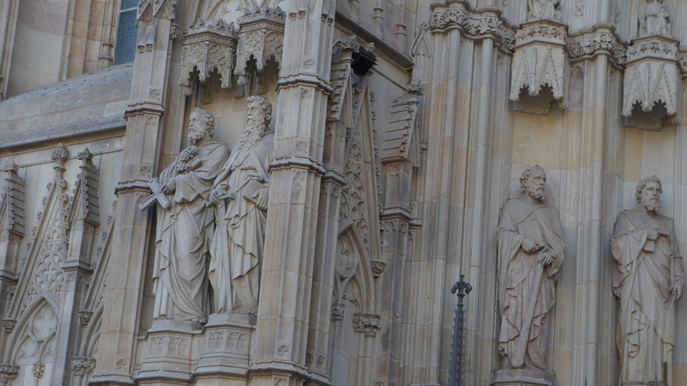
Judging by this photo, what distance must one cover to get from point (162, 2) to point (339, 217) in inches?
132

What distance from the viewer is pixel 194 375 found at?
54.5ft

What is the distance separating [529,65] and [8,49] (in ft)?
24.1

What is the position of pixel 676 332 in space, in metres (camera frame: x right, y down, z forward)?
(3.82, 1.60, 18.57)

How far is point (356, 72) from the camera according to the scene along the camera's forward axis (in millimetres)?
18425

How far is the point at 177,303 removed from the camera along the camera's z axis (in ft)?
56.6

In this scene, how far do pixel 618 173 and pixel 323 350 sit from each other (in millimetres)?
4727

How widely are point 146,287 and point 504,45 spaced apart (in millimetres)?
5330

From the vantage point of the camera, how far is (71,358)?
19.1 metres

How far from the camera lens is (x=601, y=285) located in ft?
61.1

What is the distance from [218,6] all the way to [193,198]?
262 cm

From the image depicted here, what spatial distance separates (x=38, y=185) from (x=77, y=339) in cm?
243

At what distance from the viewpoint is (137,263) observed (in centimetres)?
1780

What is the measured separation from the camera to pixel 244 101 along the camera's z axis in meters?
18.3

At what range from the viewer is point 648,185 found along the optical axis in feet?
61.8

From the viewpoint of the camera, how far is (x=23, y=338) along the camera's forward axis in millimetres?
19802

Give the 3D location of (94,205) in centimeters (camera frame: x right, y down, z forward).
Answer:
(-306, 15, 1989)

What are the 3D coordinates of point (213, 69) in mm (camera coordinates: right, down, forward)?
(-1465, -1388, 18212)
